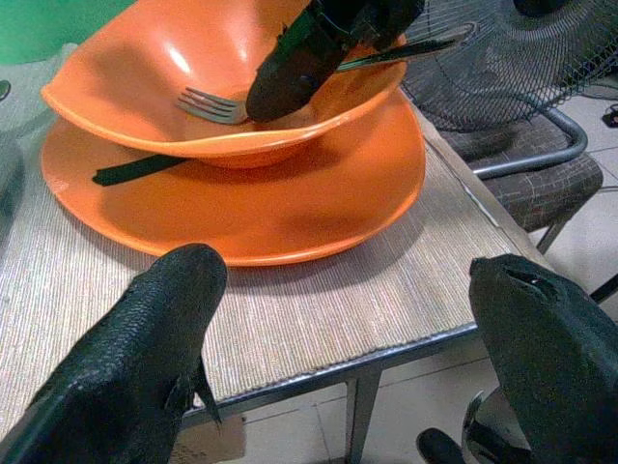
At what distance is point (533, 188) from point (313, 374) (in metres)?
0.605

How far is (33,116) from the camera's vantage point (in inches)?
11.14

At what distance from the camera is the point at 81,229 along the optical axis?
0.212 m

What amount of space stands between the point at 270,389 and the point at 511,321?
0.110 metres

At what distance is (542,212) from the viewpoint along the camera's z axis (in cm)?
65.8

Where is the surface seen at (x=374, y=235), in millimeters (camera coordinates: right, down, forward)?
(29, 0, 187)

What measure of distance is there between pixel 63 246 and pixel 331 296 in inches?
5.62

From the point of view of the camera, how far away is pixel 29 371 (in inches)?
6.56

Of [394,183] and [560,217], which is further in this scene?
[560,217]

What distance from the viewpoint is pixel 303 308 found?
0.597 feet

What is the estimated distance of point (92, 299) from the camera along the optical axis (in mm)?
187

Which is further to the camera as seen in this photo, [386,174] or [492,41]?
[492,41]

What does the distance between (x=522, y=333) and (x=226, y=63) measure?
24.8 centimetres

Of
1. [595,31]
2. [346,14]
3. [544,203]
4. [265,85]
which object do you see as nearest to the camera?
[346,14]

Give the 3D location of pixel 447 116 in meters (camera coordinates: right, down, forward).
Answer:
(0.202, -0.177, 0.594)

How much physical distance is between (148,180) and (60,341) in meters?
0.091

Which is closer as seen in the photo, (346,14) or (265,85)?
(346,14)

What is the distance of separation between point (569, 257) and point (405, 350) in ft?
3.427

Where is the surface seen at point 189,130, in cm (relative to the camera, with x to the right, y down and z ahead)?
(-7.7, -6.5, 24.6)

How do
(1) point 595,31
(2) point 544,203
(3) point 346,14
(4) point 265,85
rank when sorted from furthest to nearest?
(2) point 544,203
(1) point 595,31
(4) point 265,85
(3) point 346,14

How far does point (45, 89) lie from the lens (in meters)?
0.180

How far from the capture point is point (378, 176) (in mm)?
219

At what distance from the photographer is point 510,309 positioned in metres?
0.082
